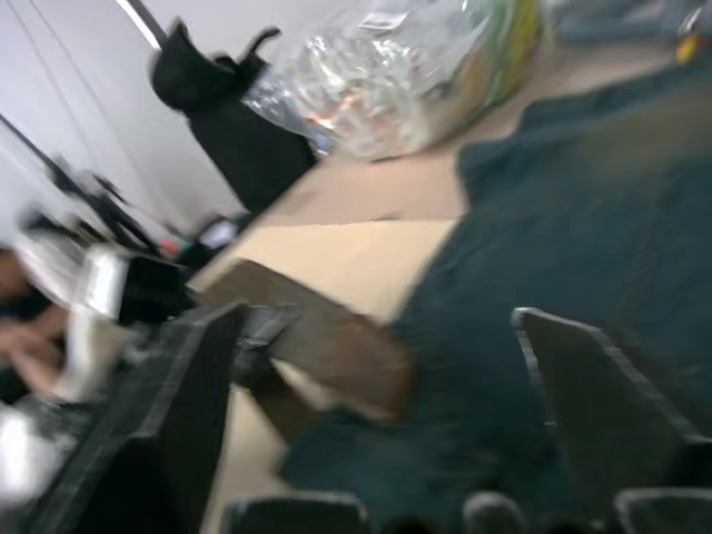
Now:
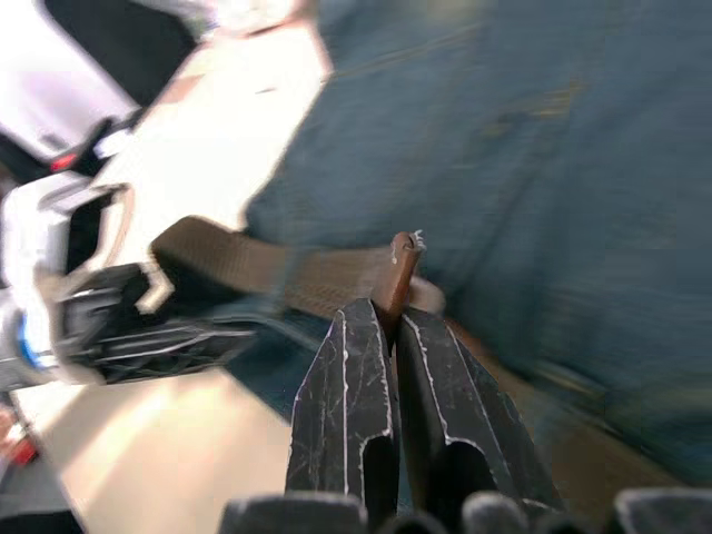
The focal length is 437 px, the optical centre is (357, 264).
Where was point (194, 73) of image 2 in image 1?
[310, 190]
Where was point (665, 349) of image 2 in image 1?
out of view
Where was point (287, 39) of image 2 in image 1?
[412, 170]
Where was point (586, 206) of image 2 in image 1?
out of view
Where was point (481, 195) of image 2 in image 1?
out of view
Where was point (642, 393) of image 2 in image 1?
out of view
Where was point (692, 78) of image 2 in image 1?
out of view
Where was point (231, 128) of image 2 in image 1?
[348, 250]
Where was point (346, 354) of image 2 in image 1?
on the gripper
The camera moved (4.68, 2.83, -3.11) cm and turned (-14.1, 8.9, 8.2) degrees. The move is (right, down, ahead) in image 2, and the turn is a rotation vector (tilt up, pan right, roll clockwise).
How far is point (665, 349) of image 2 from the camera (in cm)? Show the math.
Same point in image 1: out of view, so can't triangulate
Estimated depth ≈ 13.8 cm
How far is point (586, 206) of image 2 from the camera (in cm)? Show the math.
Same point in image 1: out of view, so can't triangulate
Estimated depth ≈ 18.0 cm
